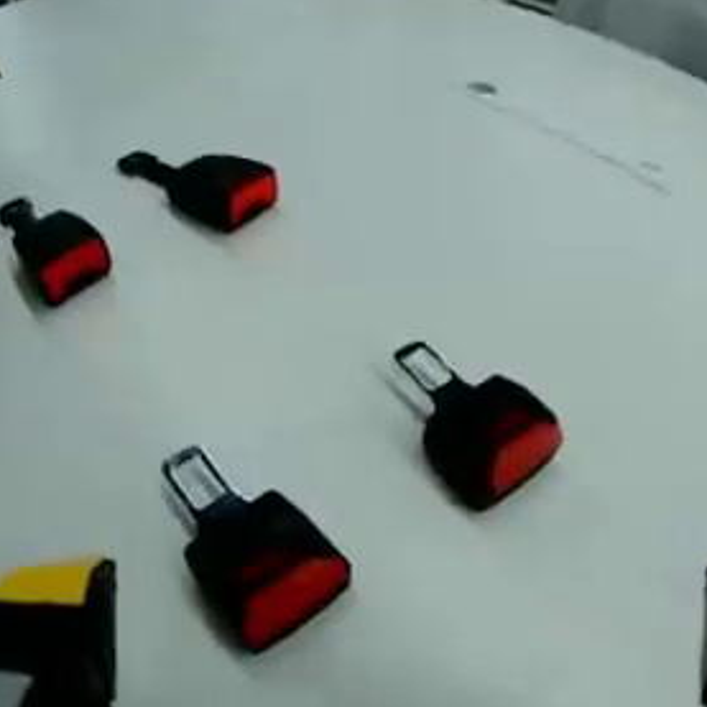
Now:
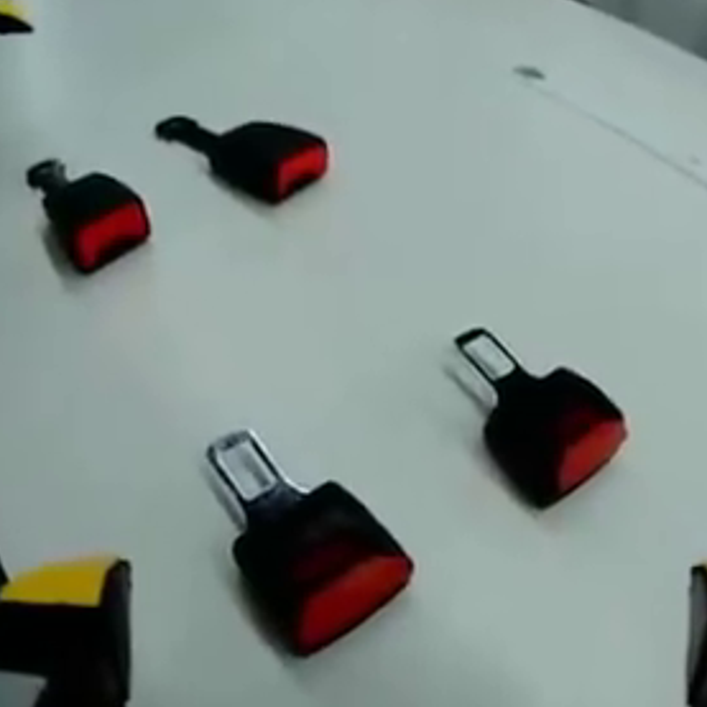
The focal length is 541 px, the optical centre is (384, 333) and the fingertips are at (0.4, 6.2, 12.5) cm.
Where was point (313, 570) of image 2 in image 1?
[257, 573]
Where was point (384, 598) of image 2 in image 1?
[326, 598]
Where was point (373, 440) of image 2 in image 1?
[316, 451]
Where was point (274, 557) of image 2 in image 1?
[222, 562]
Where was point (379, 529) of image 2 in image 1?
[316, 534]
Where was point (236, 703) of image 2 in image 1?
[196, 701]
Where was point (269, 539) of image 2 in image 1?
[217, 545]
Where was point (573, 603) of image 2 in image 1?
[511, 600]
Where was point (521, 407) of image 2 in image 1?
[457, 414]
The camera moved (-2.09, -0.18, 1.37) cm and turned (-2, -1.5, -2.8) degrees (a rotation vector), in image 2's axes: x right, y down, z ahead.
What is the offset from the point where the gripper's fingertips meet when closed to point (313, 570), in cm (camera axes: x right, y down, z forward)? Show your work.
In image 1: (257, 573)
Lens distortion: too large to triangulate
Depth ≈ 15.9 cm
Right of the camera ≈ -2.3 cm
Down from the camera ≈ 7.5 cm
Offset = (right, down, depth) − fingertips = (-2.3, 7.5, 15.9) − (0.4, 6.2, 12.5) = (-2.7, 1.3, 3.4) cm
Would the fingertips close on that exact spot? no
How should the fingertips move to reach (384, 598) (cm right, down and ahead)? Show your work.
In image 1: (326, 598)
Lens distortion: too large to triangulate
Depth ≈ 16.8 cm
Right of the camera ≈ 0.0 cm
Down from the camera ≈ 9.0 cm
Offset = (right, down, depth) − fingertips = (0.0, 9.0, 16.8) − (0.4, 6.2, 12.5) = (-0.4, 2.8, 4.3) cm
Would the fingertips close on that exact spot? no
